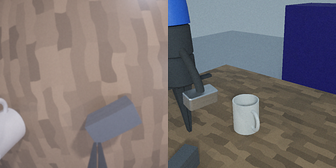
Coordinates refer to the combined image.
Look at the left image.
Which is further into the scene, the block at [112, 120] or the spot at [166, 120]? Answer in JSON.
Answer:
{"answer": "spot at [166, 120]"}
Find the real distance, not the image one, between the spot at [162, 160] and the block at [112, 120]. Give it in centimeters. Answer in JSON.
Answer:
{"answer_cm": 21.4}
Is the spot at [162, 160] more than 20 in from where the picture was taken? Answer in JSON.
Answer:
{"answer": false}
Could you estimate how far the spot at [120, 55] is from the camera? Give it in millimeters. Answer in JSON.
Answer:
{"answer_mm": 197}
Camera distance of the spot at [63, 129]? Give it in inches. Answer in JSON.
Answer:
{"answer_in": 9.0}
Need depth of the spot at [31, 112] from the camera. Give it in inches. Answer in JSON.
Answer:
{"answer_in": 9.2}
